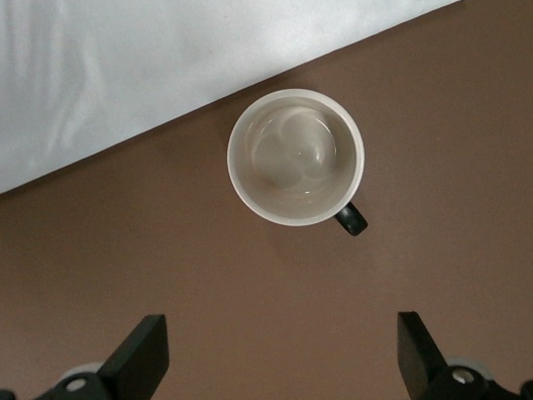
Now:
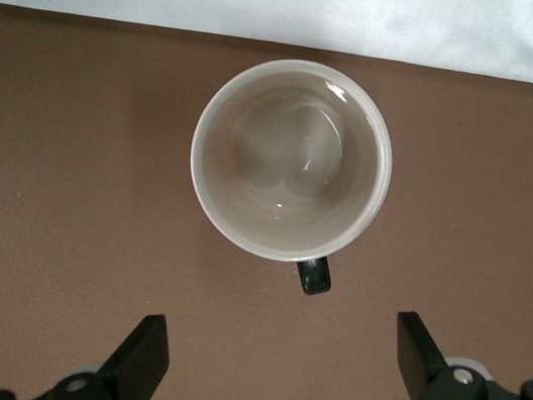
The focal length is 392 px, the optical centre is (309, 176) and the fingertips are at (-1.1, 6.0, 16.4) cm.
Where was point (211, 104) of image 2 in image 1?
[230, 151]
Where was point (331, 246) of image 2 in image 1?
[349, 194]
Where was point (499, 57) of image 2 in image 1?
[401, 6]
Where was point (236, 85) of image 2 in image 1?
[238, 132]
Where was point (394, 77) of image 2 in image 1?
[337, 63]
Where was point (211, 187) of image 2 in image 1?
[258, 202]
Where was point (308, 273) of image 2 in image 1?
[347, 222]
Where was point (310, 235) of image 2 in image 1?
[335, 197]
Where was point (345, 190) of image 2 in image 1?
[345, 158]
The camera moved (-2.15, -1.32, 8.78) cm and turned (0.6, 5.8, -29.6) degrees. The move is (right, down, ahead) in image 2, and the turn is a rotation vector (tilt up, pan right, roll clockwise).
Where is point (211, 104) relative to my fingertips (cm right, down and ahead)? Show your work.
Match in image 1: (230, 151)
Lens distortion: small
Corrected for the turn = (230, 151) rotated by (-0.6, -5.8, 29.6) degrees = (212, 108)
Parallax in y = 108 − 104 = 4 px, too small to triangulate
Depth by eye ≈ 18.0 cm
Right of the camera = (x − centre x) × depth ÷ focal length = (211 − 309) × 18.0 ÷ 392 = -4.5 cm
Down from the camera = (y − centre y) × depth ÷ focal length = (104 − 176) × 18.0 ÷ 392 = -3.3 cm
From the fingertips = (right, down, depth) − fingertips = (-4.5, -3.3, 18.0) − (-1.1, 6.0, 16.4) = (-3.4, -9.3, 1.6) cm
Would closing now pinch that exact spot? no
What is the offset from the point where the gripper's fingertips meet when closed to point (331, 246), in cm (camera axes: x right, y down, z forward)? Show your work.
Match in image 1: (349, 194)
Lens distortion: small
Corrected for the turn = (349, 194) rotated by (-0.6, -5.8, 29.6) degrees = (296, 205)
Parallax in y = 205 − 246 = -41 px
Pixels from centre = 205 − 176 = 29 px
Depth = (focal length × move down − pixels from centre × move ahead) ÷ parallax = (392 × (-1.32) − 29 × 8.78) ÷ (-41) = (-517.44 − 254.62) ÷ (-41) = -772.06 ÷ (-41) = 18.8 cm
Right of the camera = (x − centre x) × depth ÷ focal length = (331 − 309) × 18.8 ÷ 392 = 1.1 cm
Down from the camera = (y − centre y) × depth ÷ focal length = (246 − 176) × 18.8 ÷ 392 = 3.4 cm
From the fingertips = (right, down, depth) − fingertips = (1.1, 3.4, 18.8) − (-1.1, 6.0, 16.4) = (2.2, -2.6, 2.4) cm
Would closing now pinch that exact spot? no
